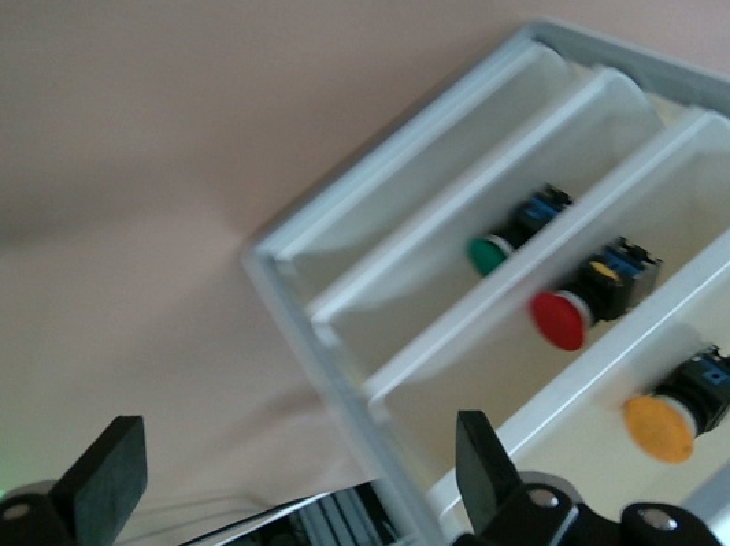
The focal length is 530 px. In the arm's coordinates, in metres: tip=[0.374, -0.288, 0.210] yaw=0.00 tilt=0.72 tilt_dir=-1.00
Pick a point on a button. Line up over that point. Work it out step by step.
Button: at (658, 429)
Going straight down, the gripper lands at: (157, 124)
Offset right in the image ≈ 0.196 m
Offset up in the image ≈ -0.123 m
Image right, in the arm's axes = (cos(yaw), sin(yaw)) = (cos(0.00), sin(0.00)) = (1.000, 0.000)
Image up, in the arm's axes = (-sin(yaw), cos(yaw)) = (0.000, 1.000)
Move = offset right × image right + offset up × image up = 0.196 × (1.000, 0.000) + (-0.123) × (0.000, 1.000) = (0.196, -0.123) m
New position = tip + move = (0.374, -0.288) + (0.196, -0.123) = (0.570, -0.411) m
Distance to move = √(0.196² + (-0.123)²) = 0.231 m
Lined up before the move (within 0.02 m)? 0.231 ≥ 0.02, so no
